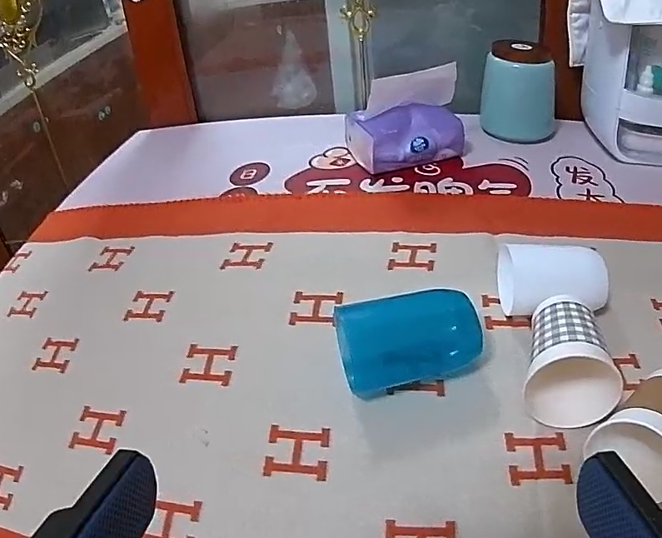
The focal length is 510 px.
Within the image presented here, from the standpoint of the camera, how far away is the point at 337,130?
2.541ft

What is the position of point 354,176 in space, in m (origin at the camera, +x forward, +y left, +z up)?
(0.655, -0.029, 0.120)

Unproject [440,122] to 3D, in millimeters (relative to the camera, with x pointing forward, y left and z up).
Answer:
(643, -140, 194)

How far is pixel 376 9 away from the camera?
74.9 centimetres

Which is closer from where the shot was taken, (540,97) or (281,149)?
(540,97)

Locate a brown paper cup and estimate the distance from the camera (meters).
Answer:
(647, 435), 0.270 meters

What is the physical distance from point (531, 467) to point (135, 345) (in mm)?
358

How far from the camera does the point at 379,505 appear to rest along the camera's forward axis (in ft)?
1.023

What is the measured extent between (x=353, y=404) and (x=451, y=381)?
3.12 inches

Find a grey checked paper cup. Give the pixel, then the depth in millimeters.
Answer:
(569, 365), 320 millimeters

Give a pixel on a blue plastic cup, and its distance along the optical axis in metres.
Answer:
[410, 341], 0.361 metres

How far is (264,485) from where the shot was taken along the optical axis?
0.331 metres

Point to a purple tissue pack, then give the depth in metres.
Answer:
(405, 136), 0.635 metres

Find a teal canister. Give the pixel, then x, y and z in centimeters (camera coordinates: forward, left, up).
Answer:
(520, 92), at (64.7, -25.7, 25.0)

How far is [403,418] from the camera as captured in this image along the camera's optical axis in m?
0.365

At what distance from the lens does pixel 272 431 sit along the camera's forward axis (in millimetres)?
367

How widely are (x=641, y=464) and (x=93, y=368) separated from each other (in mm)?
462

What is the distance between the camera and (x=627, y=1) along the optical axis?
0.484 metres

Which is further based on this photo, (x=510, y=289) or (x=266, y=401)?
(x=510, y=289)

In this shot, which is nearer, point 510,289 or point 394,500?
point 394,500

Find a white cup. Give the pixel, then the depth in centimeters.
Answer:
[553,279], 39.4 centimeters

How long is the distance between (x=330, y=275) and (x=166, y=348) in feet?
0.562

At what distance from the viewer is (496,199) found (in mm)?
581
